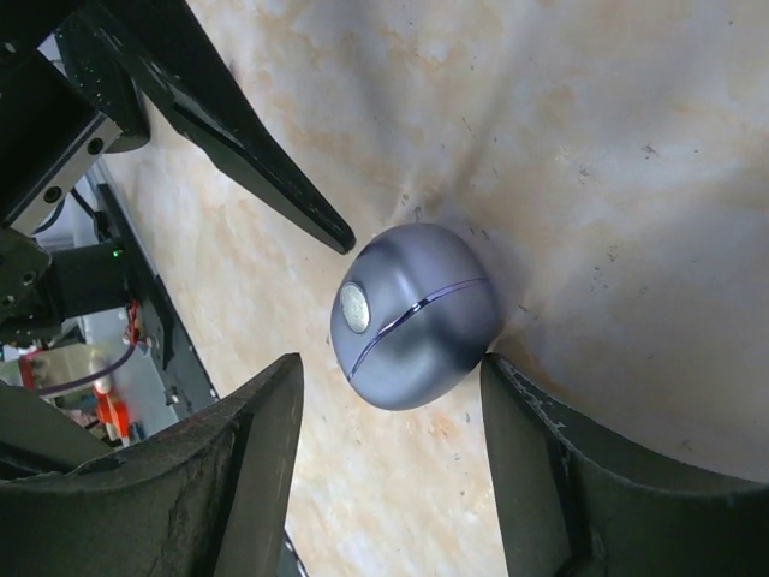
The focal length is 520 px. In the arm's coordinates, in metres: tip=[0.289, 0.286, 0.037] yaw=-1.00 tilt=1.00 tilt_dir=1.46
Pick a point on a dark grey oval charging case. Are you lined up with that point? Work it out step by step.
Dark grey oval charging case: at (415, 307)
Where the gripper would land if lowered vertically: (392, 363)
Gap right in the picture: about 0.013 m
Gap up in the picture: about 0.022 m
Picture right, in the arm's axes = (cos(yaw), sin(yaw)) = (cos(-1.00), sin(-1.00)) = (0.540, -0.841)
Picture up, in the arm's axes = (-sin(yaw), cos(yaw)) = (0.841, 0.540)
Move = gap right * picture right + gap up * picture up = 0.013 * (0.540, -0.841) + 0.022 * (0.841, 0.540) = (0.026, 0.001) m
Target = tip + move = (0.289, 0.286) + (0.026, 0.001) = (0.315, 0.287) m
Length of the move = sqrt(0.026^2 + 0.001^2) = 0.026 m
Lined up (within 0.02 m)? 0.026 >= 0.02, so no
